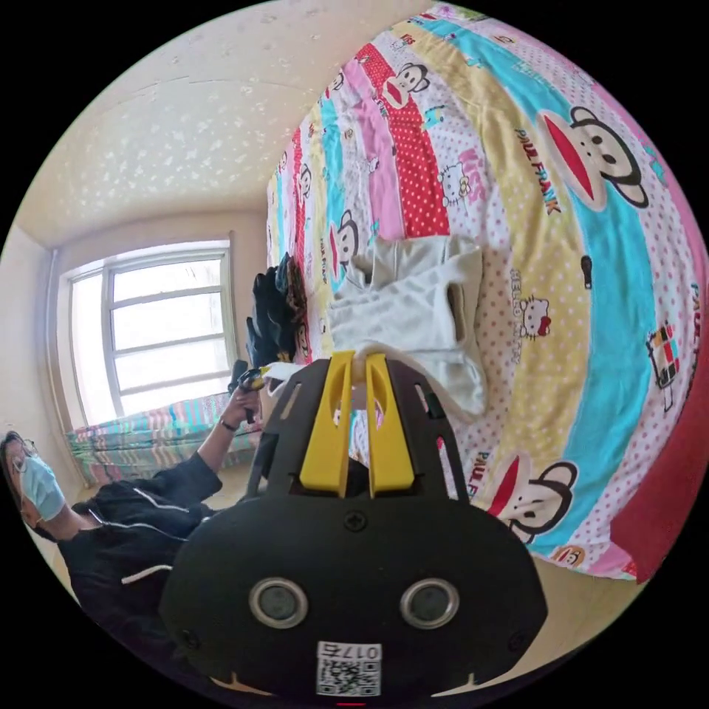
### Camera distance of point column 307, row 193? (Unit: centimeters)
71.4 centimeters.

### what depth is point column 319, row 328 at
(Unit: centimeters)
77.5 centimeters.

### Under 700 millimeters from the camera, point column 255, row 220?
Nope.

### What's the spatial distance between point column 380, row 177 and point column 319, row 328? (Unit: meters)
0.545 meters.

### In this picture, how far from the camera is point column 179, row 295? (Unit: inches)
57.1 inches.

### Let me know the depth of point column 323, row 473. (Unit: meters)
0.062 meters.

